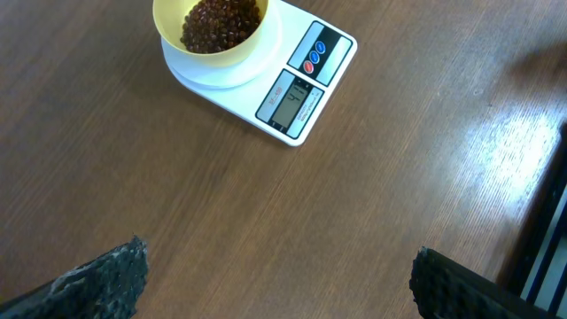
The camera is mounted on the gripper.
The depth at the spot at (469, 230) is 0.308m.
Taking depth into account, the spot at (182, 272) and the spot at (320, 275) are 0.152m apart.
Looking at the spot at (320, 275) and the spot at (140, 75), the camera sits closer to the spot at (320, 275).
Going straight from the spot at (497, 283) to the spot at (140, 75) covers 0.479m.
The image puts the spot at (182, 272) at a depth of 0.317m.
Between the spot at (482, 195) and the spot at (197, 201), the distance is 0.320m.
